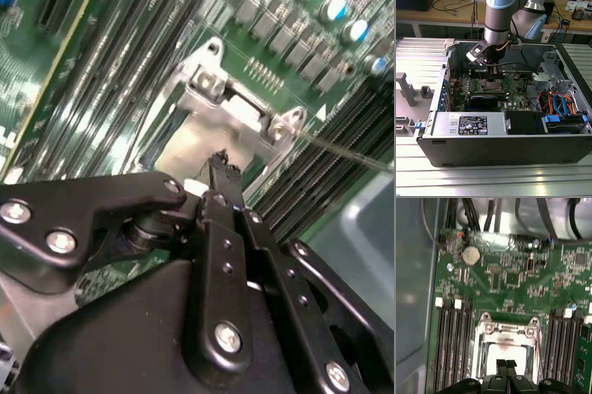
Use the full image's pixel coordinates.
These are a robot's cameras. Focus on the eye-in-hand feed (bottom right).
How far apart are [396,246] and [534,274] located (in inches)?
5.33

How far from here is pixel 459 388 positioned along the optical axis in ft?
0.293

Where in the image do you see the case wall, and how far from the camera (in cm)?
(396, 300), 12.4 cm

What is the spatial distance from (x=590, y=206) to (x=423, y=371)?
0.914 ft

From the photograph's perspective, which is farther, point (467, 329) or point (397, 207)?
point (467, 329)

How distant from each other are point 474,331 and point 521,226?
0.448 ft

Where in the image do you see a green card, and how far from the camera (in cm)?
[586, 357], 15.9 cm

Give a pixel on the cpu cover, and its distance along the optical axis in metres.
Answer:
[508, 330], 0.178 metres

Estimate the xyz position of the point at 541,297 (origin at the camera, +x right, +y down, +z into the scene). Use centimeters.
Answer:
(5.3, 0.2, 18.3)

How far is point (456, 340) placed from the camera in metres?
0.184

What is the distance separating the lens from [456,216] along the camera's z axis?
0.202 meters

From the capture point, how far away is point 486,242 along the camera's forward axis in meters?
0.185

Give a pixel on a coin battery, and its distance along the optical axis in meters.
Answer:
[471,255], 0.180 meters

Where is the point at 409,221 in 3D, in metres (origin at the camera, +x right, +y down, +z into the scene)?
(-0.069, -0.061, 0.132)

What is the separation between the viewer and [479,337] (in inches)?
7.22

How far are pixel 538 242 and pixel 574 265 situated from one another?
0.157 feet

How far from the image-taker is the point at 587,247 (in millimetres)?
182

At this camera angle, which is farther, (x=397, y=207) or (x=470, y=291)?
(x=470, y=291)

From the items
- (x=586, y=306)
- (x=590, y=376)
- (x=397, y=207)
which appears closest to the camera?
(x=397, y=207)

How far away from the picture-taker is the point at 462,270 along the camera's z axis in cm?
18.6

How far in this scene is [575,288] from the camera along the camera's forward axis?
0.182m
